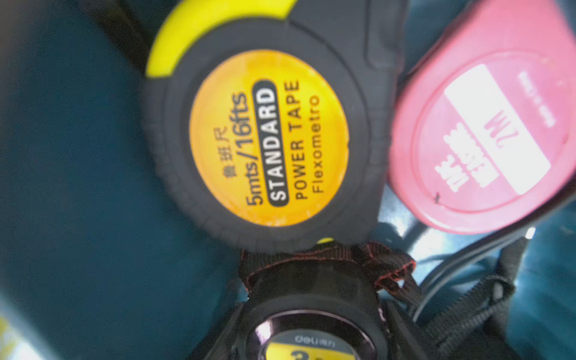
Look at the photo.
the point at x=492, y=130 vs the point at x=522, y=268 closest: The point at x=492, y=130
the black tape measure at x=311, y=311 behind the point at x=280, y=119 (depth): 0.021 meters
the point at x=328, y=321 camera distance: 0.080 meters
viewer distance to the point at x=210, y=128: 0.061 meters
